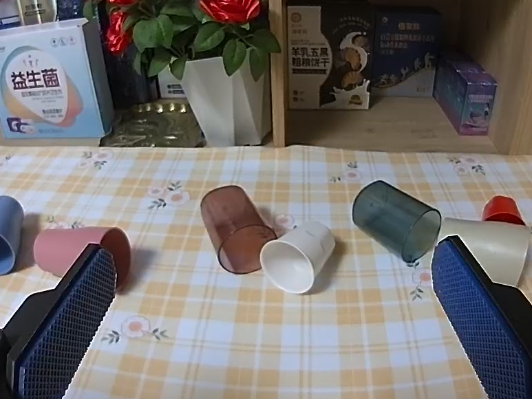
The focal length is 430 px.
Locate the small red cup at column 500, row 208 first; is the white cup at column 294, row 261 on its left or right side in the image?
left
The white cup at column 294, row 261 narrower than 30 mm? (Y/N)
N.
